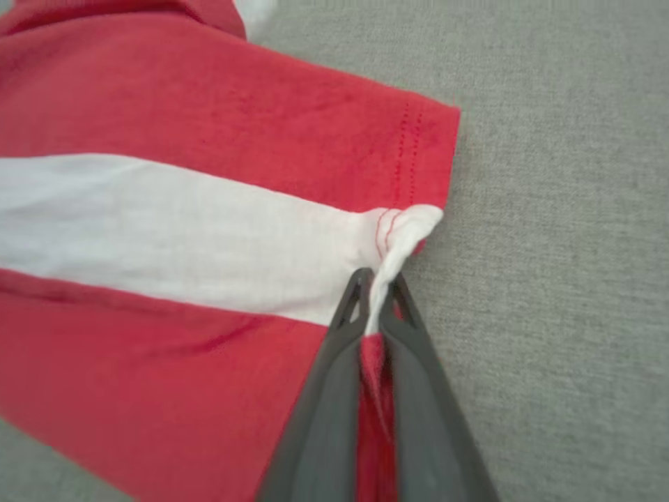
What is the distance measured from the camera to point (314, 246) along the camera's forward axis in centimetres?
10.8

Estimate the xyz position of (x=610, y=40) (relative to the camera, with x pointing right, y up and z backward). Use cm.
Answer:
(12.7, 9.7, -14.3)

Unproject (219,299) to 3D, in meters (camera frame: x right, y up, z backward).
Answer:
(-0.035, -0.015, -0.108)

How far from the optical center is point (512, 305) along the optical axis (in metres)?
0.10

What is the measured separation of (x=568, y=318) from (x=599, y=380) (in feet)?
0.06

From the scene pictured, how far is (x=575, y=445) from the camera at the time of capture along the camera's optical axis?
0.258 ft

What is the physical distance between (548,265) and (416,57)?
0.390 ft

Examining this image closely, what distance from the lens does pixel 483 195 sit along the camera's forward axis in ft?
0.38

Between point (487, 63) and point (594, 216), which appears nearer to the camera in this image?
point (594, 216)

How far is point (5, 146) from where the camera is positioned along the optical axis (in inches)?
5.20

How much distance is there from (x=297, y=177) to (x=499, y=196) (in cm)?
6.9

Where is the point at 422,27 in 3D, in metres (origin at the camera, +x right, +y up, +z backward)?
(0.046, 0.117, -0.175)

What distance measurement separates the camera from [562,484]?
0.250 feet

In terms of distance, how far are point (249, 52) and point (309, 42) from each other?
2.85 inches

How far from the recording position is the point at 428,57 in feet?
0.53

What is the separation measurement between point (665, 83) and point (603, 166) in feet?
0.19

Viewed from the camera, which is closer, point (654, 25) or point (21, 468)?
point (21, 468)

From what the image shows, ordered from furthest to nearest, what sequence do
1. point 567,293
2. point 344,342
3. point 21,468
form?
point 21,468
point 567,293
point 344,342

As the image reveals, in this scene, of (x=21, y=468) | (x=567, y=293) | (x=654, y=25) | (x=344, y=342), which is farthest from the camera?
(x=654, y=25)

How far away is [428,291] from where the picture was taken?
10.4 cm

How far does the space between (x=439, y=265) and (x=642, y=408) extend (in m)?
0.06

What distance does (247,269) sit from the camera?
107 millimetres

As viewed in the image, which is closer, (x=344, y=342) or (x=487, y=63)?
(x=344, y=342)
